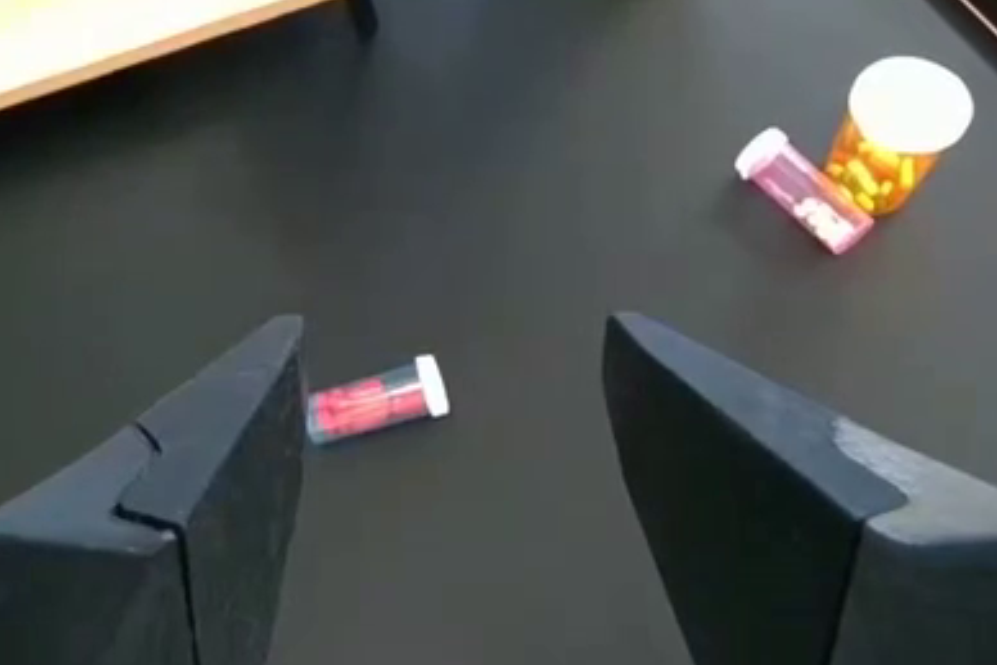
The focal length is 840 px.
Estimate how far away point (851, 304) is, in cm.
37.4
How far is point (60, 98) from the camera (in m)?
0.528
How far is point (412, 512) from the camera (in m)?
0.364
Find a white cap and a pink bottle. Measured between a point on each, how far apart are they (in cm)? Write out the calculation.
White cap: at (910, 98), depth ≈ 34.9 cm
Pink bottle: at (774, 168), depth ≈ 39.8 cm
Gap across the image ≈ 4.4 cm
Depth gap = 39.8 − 34.9 = 4.9 cm
Total distance = √(gap across the image² + depth gap²) = √(4.4² + 4.9²) = 6.6 cm
